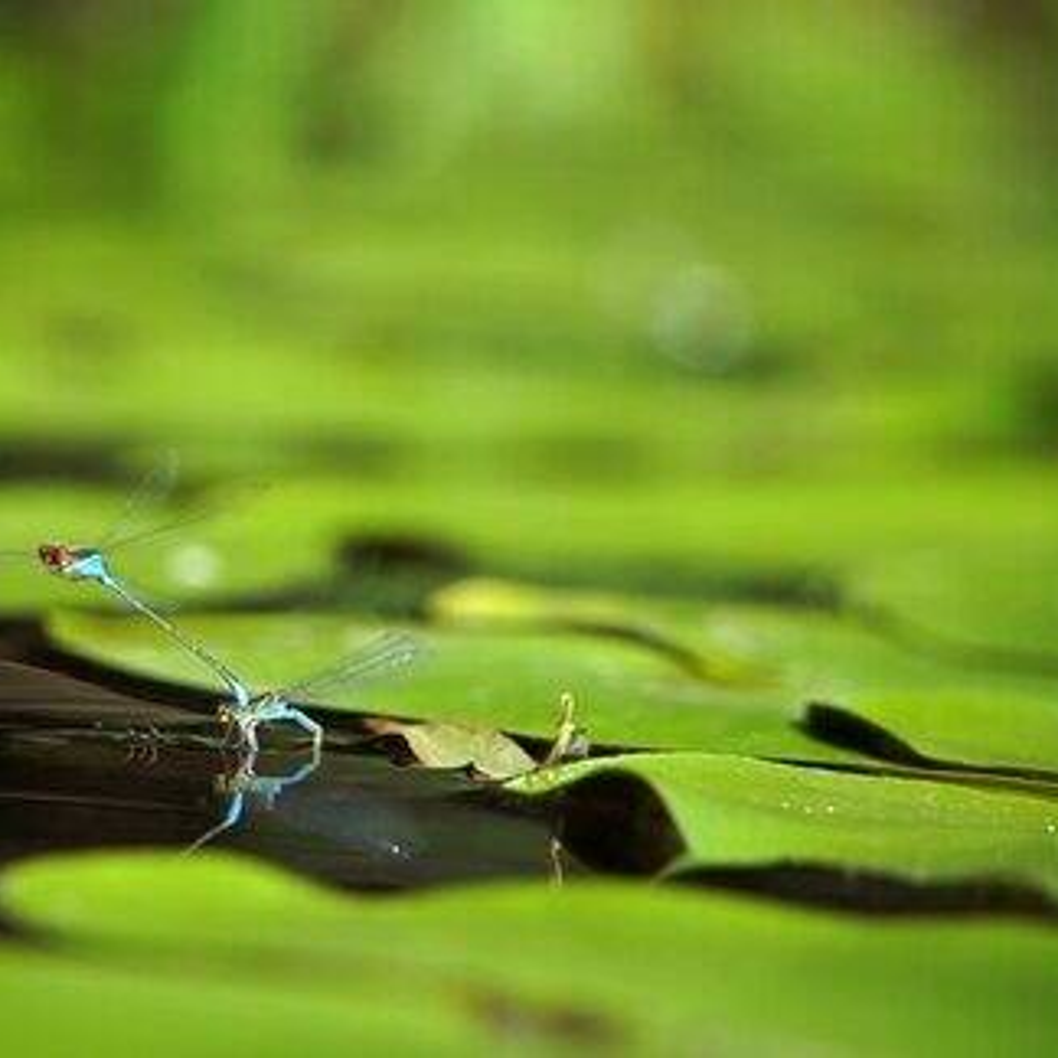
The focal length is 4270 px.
Tell me the distance from the viewpoint to the mating damselfly pair.
[A] 0.250 meters
[B] 0.393 meters
[C] 0.618 meters

C

Which of the point at [739, 834] and the floating lily pad at [475, 680] is at the front, depth-wise?
[A] the point at [739, 834]
[B] the floating lily pad at [475, 680]

A

Where along the depth axis is the point at [693, 801], counting from the camera?
[A] 0.552 meters
[B] 0.336 meters

A

Does the point at [168, 687] fall at a range of less than 0.4 meters from the camera?
[A] Yes
[B] No

B

Please report the distance between the lens and the point at [723, 844].
[A] 0.267 meters
[B] 0.132 meters
[C] 0.541 meters

C

